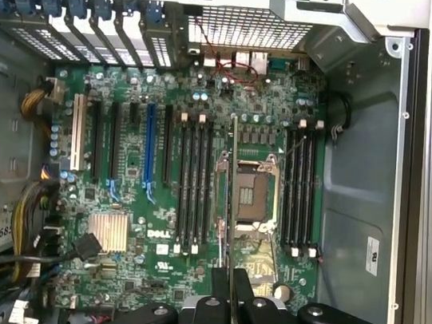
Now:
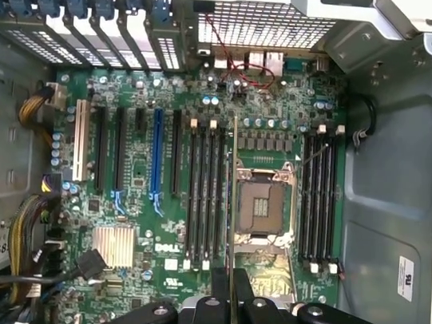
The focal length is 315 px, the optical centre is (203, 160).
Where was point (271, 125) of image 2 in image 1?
[256, 120]
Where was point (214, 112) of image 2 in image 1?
[203, 107]
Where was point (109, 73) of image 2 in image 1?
[105, 70]
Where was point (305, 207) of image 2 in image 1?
[287, 196]
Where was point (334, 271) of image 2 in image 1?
[313, 255]
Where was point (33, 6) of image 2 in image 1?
[37, 7]
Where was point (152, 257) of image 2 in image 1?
[145, 242]
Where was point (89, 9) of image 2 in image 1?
[89, 10]
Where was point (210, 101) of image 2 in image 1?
[200, 97]
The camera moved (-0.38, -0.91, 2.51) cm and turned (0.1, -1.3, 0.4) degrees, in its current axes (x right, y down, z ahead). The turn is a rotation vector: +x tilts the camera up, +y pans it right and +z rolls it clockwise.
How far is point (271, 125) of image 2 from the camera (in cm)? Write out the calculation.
Same point in image 1: (256, 120)
Lens distortion: small
Corrected for the turn = (256, 120) rotated by (-0.1, 1.3, -0.4) degrees = (263, 120)
Disparity in x = 263 - 271 = -8 px, too small to triangulate
Estimated depth ≈ 34.1 cm
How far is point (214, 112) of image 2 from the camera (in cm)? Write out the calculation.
Same point in image 1: (203, 107)
Lens distortion: small
Corrected for the turn = (203, 107) rotated by (-0.1, 1.3, -0.4) degrees = (210, 108)
Disparity in x = 210 - 214 = -4 px, too small to triangulate
Estimated depth ≈ 34.7 cm
